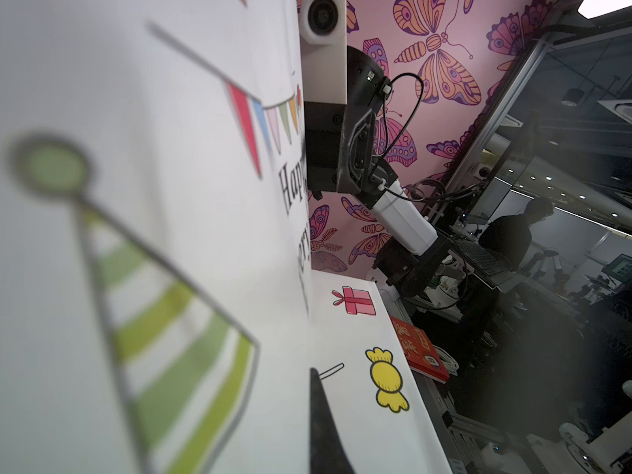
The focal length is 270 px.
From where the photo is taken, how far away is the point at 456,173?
2.261 ft

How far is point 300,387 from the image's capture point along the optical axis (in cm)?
8.1

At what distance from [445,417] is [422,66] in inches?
32.91

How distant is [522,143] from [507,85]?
0.556 ft

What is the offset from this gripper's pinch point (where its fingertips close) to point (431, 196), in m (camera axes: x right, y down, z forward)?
(0.311, -0.152, 0.632)

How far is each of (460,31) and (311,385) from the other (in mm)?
766

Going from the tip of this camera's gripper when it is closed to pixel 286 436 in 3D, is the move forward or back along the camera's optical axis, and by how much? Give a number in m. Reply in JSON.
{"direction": "back", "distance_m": 0.031}

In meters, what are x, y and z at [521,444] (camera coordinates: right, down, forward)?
(0.565, 0.533, 0.772)

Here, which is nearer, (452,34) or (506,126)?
(452,34)

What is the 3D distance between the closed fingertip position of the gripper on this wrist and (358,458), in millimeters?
97

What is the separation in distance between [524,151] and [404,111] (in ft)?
0.866

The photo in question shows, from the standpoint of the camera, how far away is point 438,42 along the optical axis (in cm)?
60.4

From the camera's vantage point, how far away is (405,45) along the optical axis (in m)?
0.604

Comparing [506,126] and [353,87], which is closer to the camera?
[353,87]

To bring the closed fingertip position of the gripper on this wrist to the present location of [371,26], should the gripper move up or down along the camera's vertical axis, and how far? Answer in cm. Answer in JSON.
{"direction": "up", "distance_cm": 48.6}

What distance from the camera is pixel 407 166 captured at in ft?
2.311

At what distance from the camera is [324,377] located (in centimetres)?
20.2

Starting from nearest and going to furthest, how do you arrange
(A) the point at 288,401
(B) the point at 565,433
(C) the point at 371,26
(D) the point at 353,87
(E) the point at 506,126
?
(A) the point at 288,401, (D) the point at 353,87, (C) the point at 371,26, (E) the point at 506,126, (B) the point at 565,433

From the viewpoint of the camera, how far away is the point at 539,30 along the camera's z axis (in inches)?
22.78

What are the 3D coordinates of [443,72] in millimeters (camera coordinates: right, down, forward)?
(293, -358, 626)

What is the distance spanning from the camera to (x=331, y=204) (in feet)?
2.435

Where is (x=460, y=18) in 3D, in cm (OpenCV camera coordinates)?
(31.4, -44.6, 58.9)

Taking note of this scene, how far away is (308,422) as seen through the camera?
68 millimetres

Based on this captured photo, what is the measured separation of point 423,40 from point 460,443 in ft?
2.965

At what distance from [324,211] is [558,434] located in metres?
0.849

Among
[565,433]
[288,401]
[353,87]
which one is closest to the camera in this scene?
[288,401]

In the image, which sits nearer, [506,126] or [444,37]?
[444,37]
